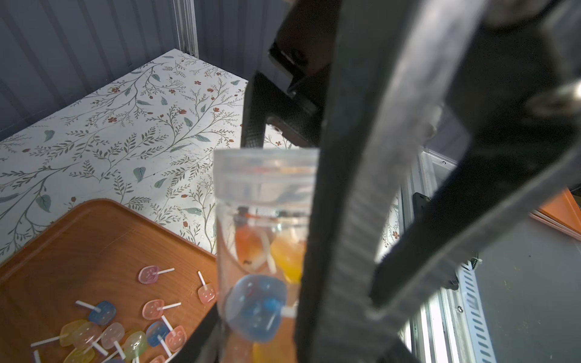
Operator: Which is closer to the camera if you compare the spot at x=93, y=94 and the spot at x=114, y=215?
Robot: spot at x=114, y=215
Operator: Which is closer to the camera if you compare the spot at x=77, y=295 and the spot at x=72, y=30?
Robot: spot at x=77, y=295
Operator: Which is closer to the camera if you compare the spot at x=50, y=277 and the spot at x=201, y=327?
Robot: spot at x=201, y=327
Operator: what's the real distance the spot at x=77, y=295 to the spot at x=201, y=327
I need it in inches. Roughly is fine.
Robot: 12
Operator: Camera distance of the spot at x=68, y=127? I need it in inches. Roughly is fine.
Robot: 14
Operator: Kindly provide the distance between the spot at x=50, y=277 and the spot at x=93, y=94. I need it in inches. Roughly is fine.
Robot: 14
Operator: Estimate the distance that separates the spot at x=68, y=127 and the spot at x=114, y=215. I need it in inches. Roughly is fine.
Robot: 8
